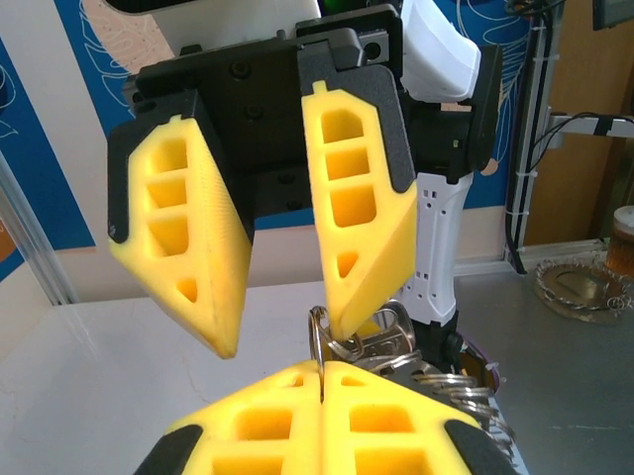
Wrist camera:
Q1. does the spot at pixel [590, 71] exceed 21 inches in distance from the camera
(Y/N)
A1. Y

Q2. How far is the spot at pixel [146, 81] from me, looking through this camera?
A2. 0.119 meters

